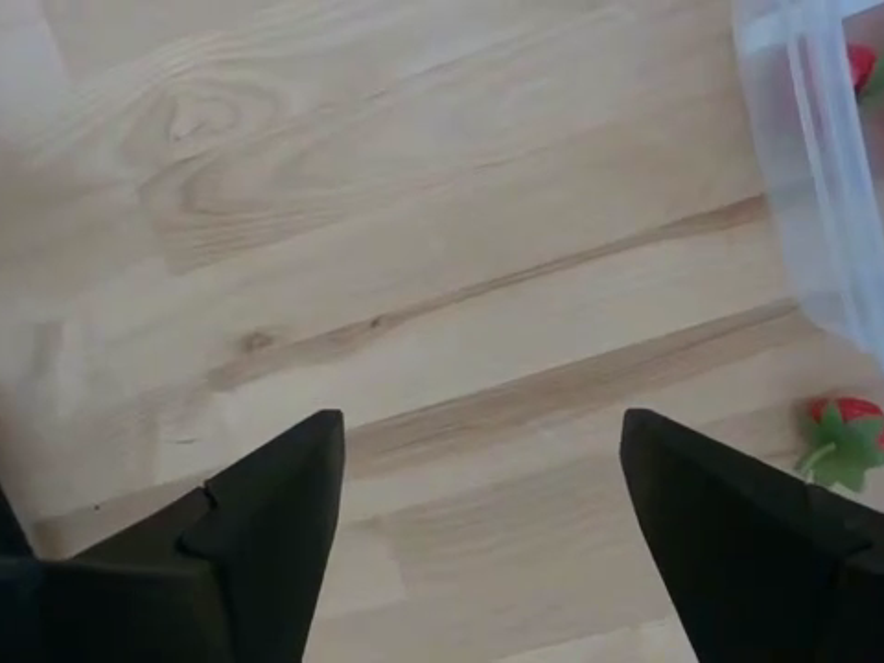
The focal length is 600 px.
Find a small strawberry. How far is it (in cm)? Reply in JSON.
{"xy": [853, 433], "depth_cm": 24.3}
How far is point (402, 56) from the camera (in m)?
0.250
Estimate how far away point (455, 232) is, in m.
0.264
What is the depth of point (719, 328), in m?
0.265
